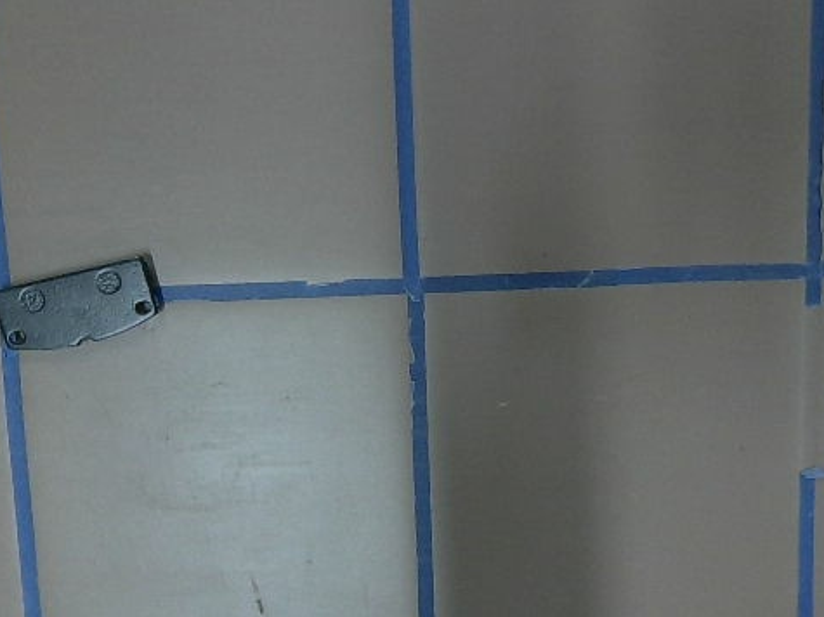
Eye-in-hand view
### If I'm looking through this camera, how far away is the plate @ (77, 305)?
46.4 centimetres.

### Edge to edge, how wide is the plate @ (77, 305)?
4.0 centimetres wide.

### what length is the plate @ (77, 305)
9.3 centimetres, roughly.

